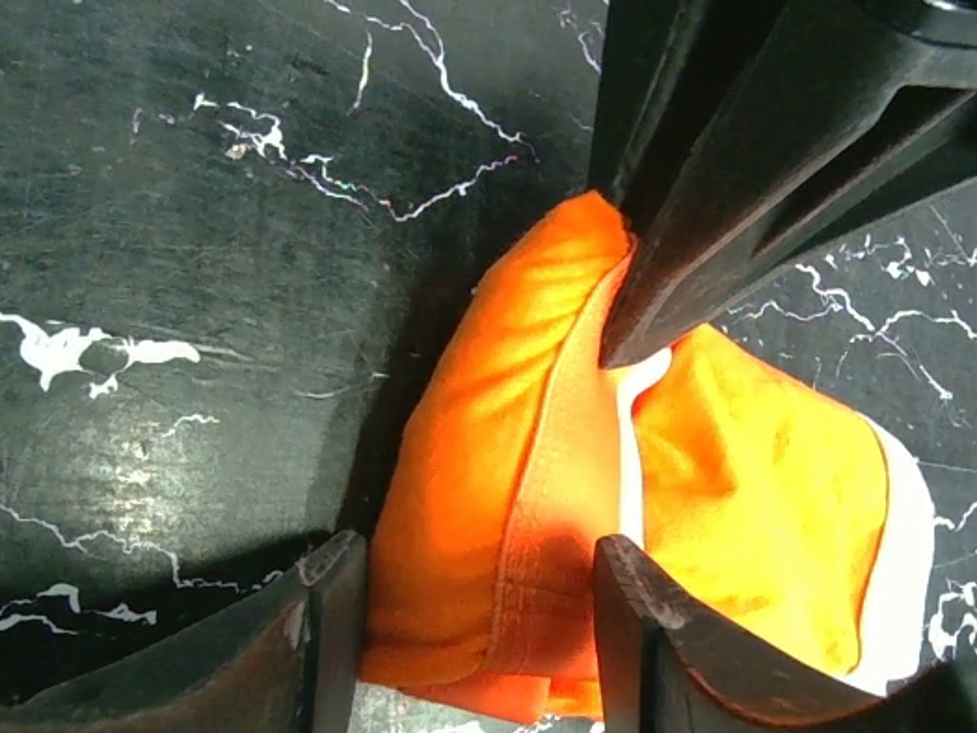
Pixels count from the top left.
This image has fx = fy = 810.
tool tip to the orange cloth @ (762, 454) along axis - 3 cm
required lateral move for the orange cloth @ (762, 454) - right
